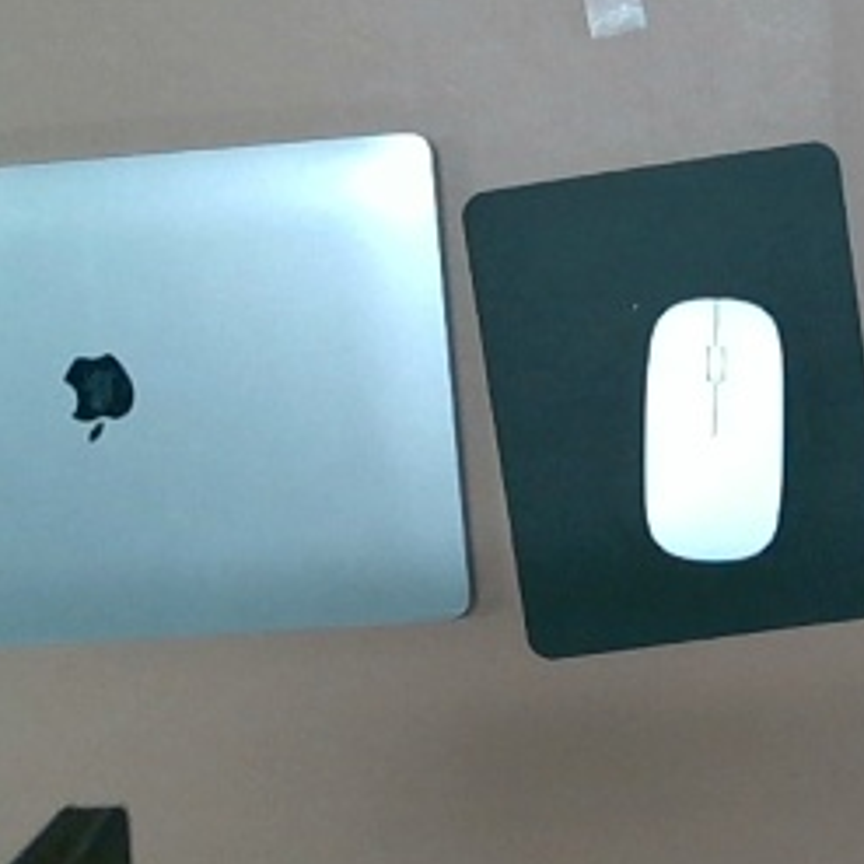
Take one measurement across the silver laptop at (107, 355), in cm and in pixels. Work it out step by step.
Real size ≈ 20.6 cm
Edge pixels: (91, 163), (131, 634)
Size in the image = √((131 - 91)² + (634 - 163)²) = 473 px
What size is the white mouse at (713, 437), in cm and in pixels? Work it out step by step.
Real size ≈ 11.3 cm
Edge pixels: (713, 299), (713, 561)
Size in the image = 561 - 299 = 262 px
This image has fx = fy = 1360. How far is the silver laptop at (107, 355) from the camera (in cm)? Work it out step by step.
Distance from the camera = focal length × real size / size in the image = 1360 × 20.6 / 473 = 59.2 cm
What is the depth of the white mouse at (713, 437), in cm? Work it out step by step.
Distance from the camera = focal length × real size / size in the image = 1360 × 11.3 / 262 = 58.7 cm
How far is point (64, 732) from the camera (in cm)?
60.9
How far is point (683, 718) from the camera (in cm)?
59.7
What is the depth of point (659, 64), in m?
0.578
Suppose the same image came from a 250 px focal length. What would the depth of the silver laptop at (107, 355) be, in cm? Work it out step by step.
Distance from the camera = focal length × real size / size in the image = 250 × 20.6 / 473 = 10.9 cm
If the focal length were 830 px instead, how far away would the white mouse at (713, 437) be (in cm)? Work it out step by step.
Distance from the camera = focal length × real size / size in the image = 830 × 11.3 / 262 = 35.8 cm
